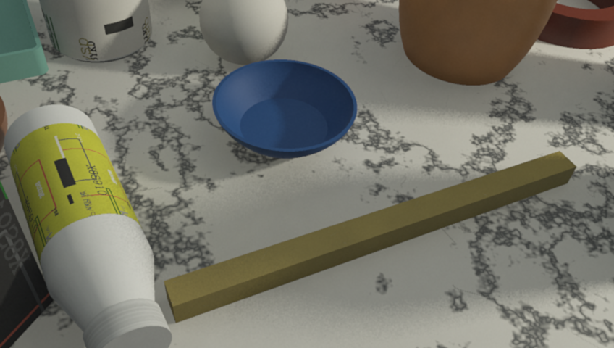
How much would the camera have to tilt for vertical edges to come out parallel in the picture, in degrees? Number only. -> 45
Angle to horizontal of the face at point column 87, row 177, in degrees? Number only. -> 21
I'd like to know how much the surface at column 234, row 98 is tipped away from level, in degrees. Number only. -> 50
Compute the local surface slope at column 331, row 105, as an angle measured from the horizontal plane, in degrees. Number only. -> 48
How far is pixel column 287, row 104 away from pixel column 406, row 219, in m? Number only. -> 0.111
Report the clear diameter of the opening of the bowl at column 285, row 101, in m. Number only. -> 0.077
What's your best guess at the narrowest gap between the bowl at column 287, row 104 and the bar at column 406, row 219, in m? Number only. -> 0.043
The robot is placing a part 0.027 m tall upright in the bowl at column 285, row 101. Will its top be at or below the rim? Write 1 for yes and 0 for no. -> 0
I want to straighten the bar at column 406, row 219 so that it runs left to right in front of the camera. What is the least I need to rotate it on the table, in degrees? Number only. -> 25
